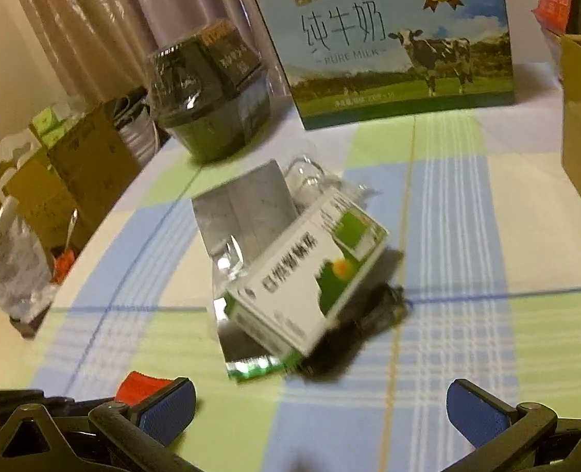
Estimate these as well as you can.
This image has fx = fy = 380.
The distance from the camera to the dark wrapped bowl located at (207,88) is 44.2 cm.
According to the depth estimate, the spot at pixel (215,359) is 24.4 cm from the camera.
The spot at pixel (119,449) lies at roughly 6.2 cm from the camera.
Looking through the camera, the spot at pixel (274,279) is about 20.3 cm away.
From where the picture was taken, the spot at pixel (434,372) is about 18.4 cm away.
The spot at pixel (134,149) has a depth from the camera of 133.4 cm.
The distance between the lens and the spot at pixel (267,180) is 30.9 cm.
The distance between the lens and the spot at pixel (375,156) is 37.6 cm.
